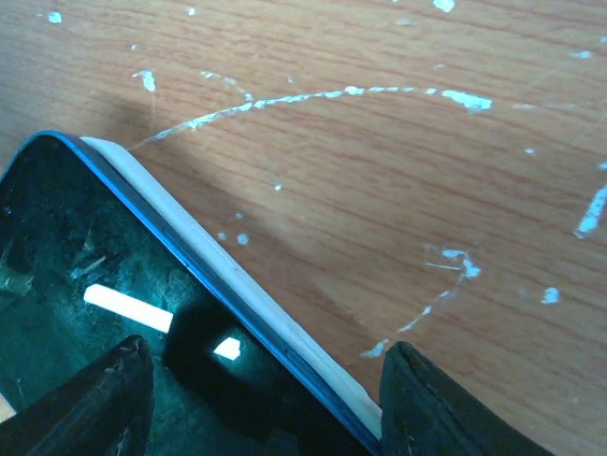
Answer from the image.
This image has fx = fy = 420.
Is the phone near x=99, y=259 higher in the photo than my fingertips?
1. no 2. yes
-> 2
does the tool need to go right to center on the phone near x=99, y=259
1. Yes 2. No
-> 2
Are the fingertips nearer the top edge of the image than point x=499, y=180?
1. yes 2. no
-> 2
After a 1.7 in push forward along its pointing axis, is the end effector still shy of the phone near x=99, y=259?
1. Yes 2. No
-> 2
